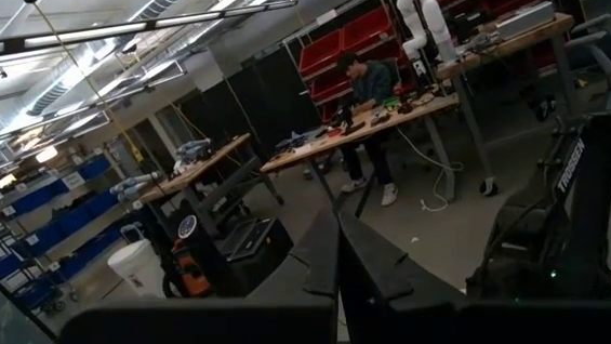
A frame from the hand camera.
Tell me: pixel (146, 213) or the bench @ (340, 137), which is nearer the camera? the bench @ (340, 137)
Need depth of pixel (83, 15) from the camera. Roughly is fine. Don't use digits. three hundred ninety-three centimetres
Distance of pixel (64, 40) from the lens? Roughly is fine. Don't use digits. two hundred fifty-five centimetres
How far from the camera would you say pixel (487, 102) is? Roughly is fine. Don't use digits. three hundred two centimetres
